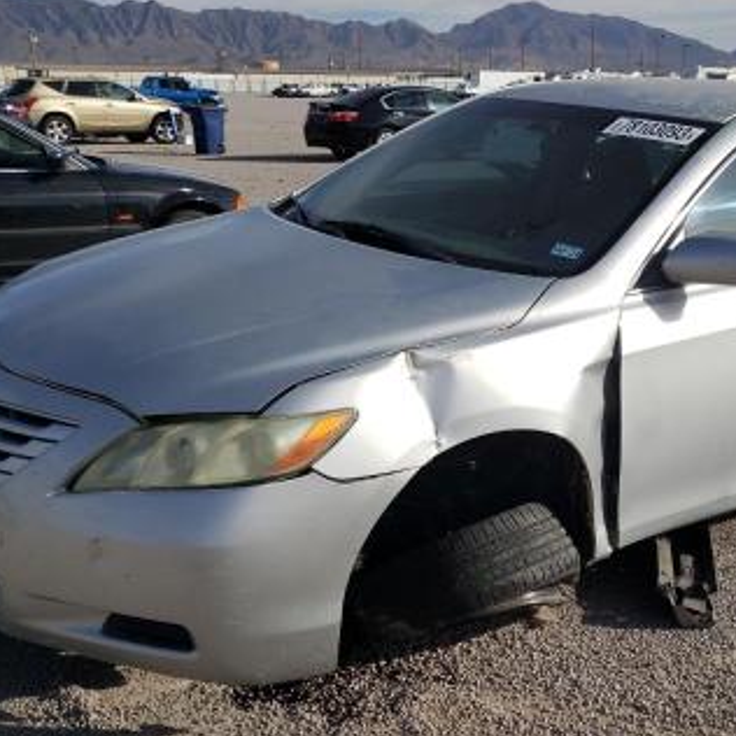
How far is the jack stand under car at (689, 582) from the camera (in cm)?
370.9
